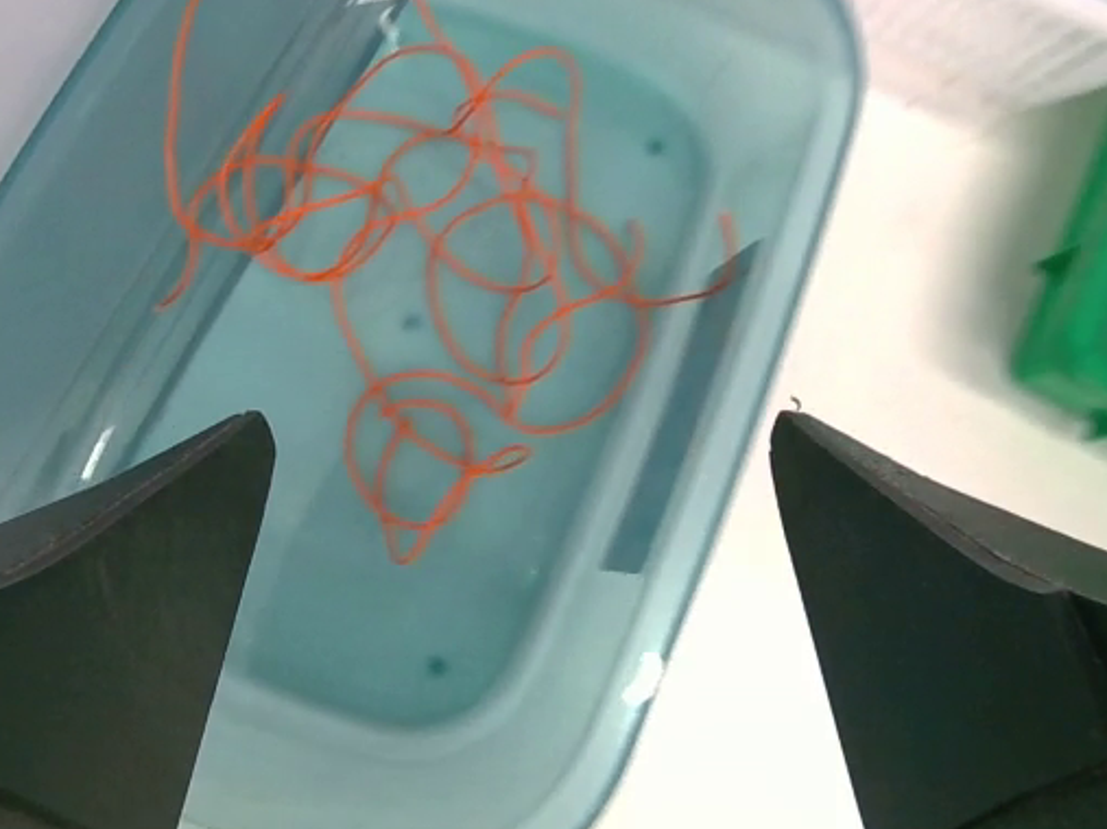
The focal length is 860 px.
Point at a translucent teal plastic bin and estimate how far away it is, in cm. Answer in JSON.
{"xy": [457, 697], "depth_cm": 32.1}
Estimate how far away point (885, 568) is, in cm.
10.4
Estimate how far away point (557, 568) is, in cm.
33.3
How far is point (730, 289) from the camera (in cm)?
30.9
